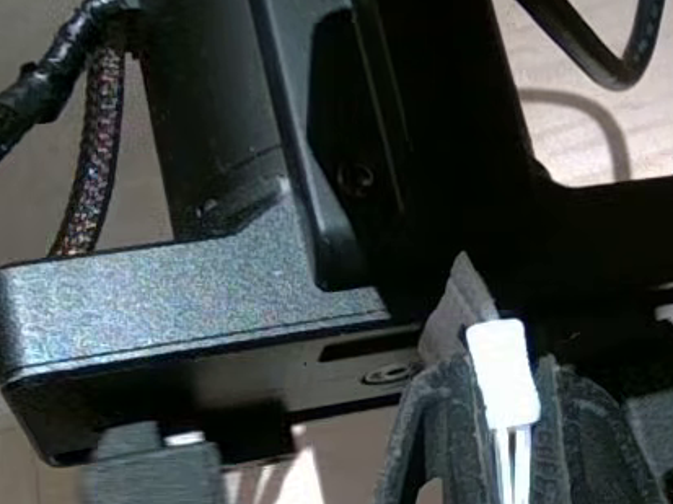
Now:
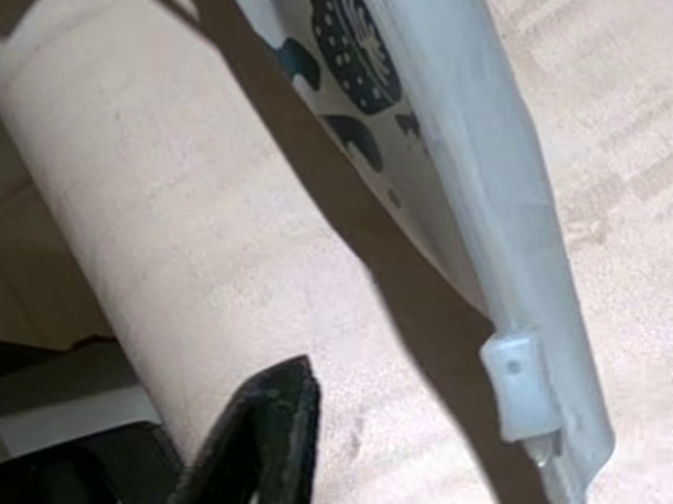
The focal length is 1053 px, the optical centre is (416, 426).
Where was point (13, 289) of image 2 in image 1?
hidden
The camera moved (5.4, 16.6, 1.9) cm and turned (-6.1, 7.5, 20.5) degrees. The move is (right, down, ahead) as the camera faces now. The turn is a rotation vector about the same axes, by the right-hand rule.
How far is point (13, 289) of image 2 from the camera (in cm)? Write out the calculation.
In image 1: hidden, so can't triangulate
Depth by eye ≈ 117.5 cm
